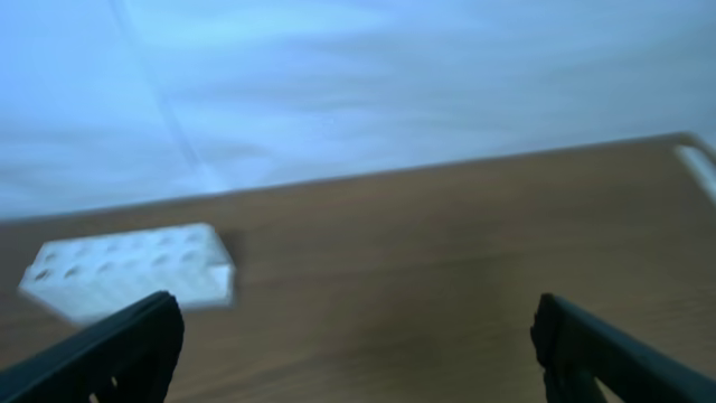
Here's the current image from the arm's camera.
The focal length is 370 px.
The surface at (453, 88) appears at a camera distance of 47.2 cm.
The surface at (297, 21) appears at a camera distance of 38.6 cm.
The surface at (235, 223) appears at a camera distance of 52.0 cm.
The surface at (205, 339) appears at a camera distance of 40.9 cm.
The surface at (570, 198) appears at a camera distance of 52.2 cm.
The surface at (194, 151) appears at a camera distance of 49.0 cm.
